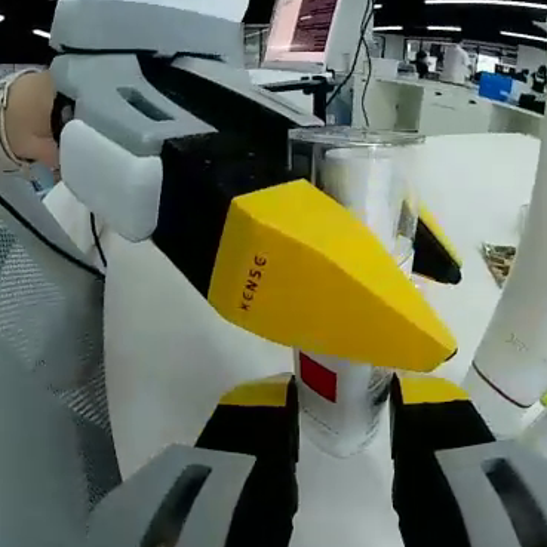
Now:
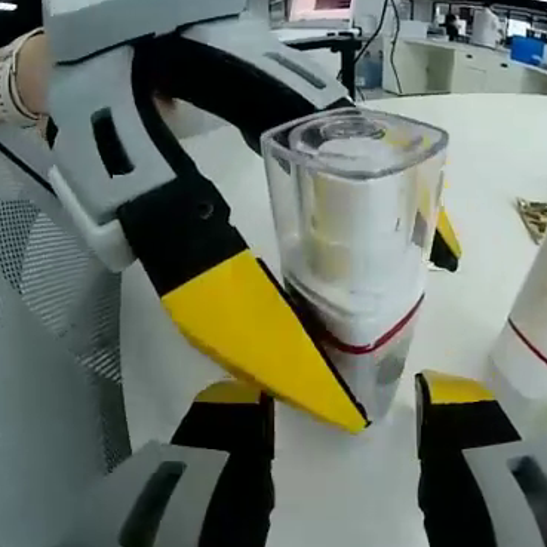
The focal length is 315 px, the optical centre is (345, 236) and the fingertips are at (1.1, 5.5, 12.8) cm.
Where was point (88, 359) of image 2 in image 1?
[63, 395]
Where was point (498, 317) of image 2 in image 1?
[463, 362]
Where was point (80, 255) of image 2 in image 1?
[53, 290]
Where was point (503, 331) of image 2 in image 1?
[468, 373]
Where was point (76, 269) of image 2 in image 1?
[49, 303]
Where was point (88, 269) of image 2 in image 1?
[61, 305]
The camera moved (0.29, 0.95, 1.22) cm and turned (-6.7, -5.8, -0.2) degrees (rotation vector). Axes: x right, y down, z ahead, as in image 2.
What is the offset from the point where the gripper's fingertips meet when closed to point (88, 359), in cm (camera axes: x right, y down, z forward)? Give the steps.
Same point in image 1: (63, 395)
Lens distortion: too large to triangulate
Depth by eye ~ 13.5 cm
Right of the camera ~ -16.0 cm
Down from the camera ~ 7.6 cm
Offset = (right, down, depth) - fingertips = (-16.0, 7.6, 13.5) - (1.1, 5.5, 12.8) = (-17.1, 2.1, 0.7) cm
Between the fingers? no
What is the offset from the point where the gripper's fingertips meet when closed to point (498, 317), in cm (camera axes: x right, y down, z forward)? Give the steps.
Same point in image 1: (463, 362)
Lens distortion: too large to triangulate
Depth by eye ~ 16.3 cm
Right of the camera ~ 8.9 cm
Down from the camera ~ 4.7 cm
Offset = (right, down, depth) - fingertips = (8.9, 4.7, 16.3) - (1.1, 5.5, 12.8) = (7.8, -0.8, 3.5) cm
Between the fingers? no
